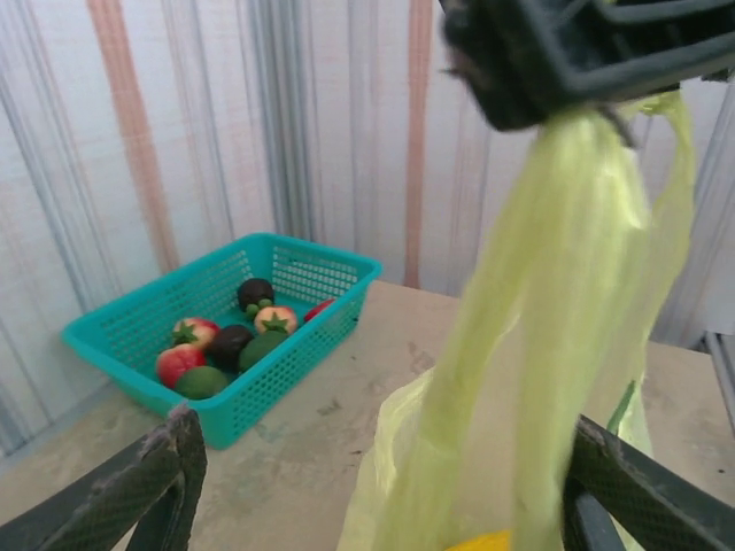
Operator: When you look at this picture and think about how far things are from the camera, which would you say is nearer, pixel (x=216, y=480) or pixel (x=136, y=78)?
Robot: pixel (x=216, y=480)
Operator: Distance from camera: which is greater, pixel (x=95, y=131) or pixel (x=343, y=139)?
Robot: pixel (x=343, y=139)
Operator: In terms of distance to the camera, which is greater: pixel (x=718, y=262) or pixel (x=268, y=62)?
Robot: pixel (x=268, y=62)
